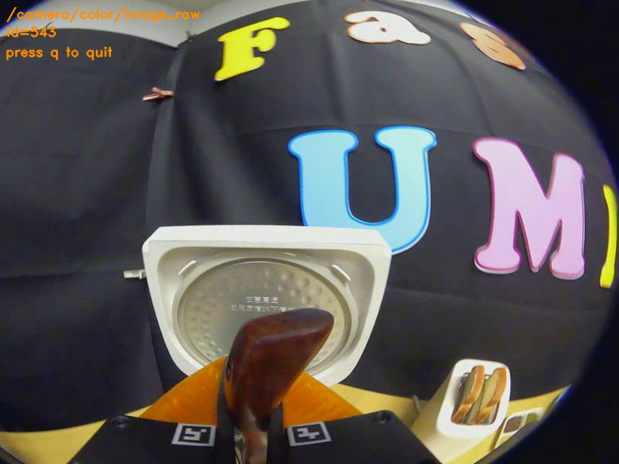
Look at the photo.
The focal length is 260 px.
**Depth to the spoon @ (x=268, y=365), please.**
6.7 cm

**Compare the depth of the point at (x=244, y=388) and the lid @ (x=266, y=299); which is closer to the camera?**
The point at (x=244, y=388)

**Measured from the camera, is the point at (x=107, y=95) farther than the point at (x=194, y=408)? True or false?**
True

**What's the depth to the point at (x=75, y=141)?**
50.6 cm

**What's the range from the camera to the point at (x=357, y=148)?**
52.9 cm

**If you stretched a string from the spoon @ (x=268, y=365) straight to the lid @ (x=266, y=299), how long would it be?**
17.2 cm

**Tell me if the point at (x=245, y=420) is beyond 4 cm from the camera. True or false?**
True

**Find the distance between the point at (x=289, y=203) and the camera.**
58.6 cm

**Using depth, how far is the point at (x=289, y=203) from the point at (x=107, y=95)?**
83.4 cm

